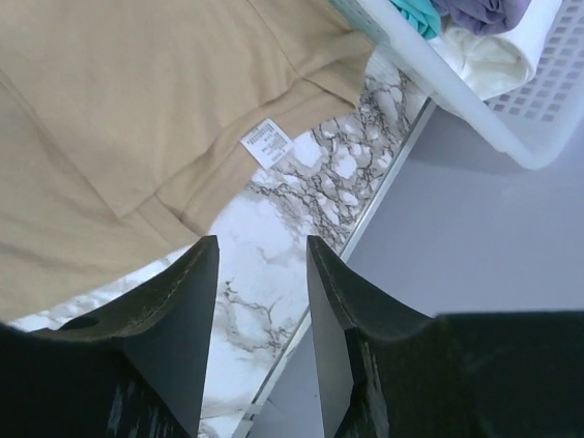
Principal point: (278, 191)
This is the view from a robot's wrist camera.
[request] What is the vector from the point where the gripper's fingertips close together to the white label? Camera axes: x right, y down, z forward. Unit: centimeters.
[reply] (-0.2, -5.9, 17.9)
